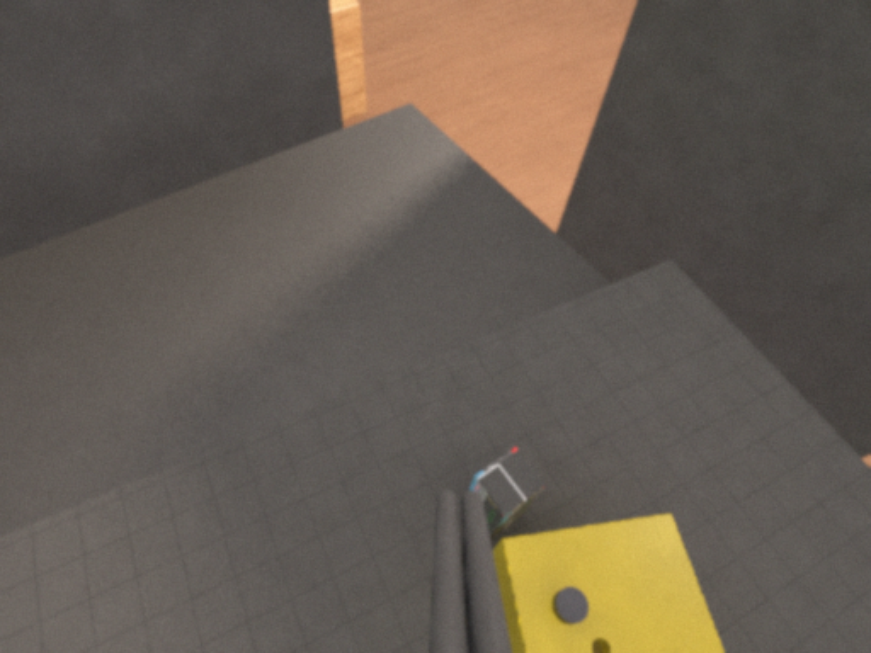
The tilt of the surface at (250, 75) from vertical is 0 degrees.
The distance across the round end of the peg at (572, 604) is 0.5 in.
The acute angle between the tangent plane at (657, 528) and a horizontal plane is 0 degrees.
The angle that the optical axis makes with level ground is 57 degrees.
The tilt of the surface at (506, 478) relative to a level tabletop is 0 degrees.
